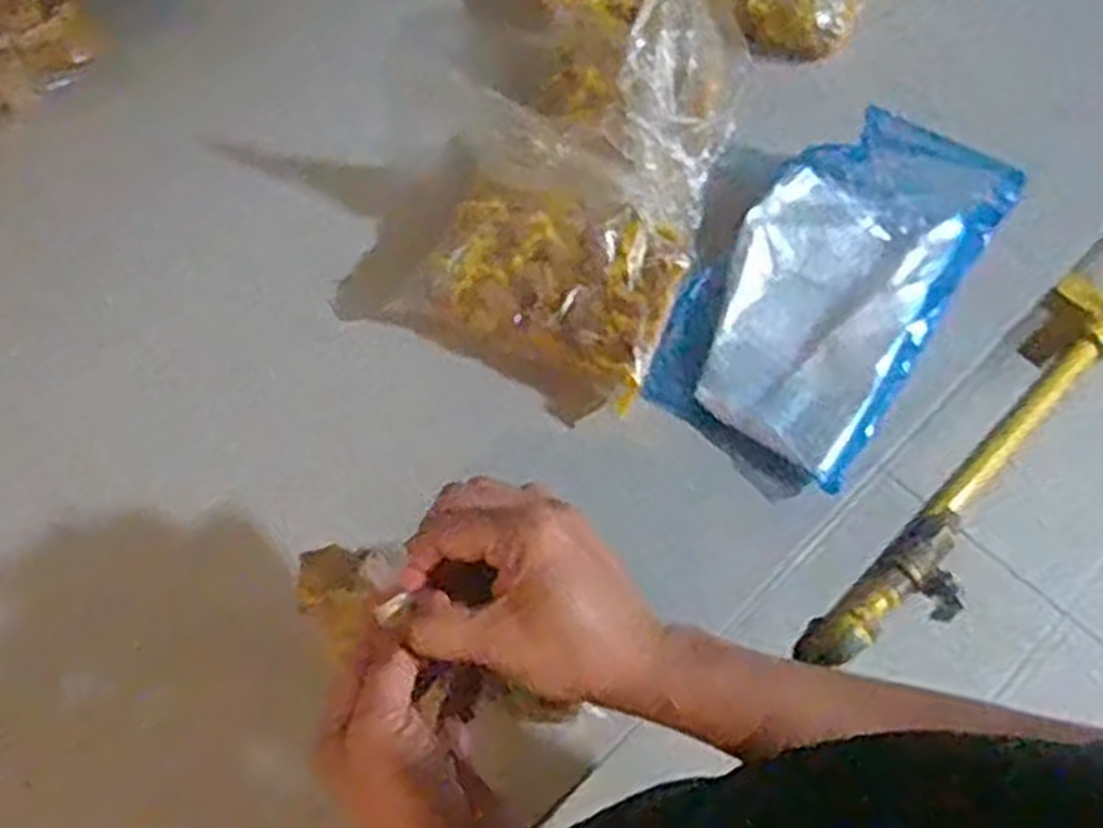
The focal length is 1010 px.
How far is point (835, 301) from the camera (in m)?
0.60
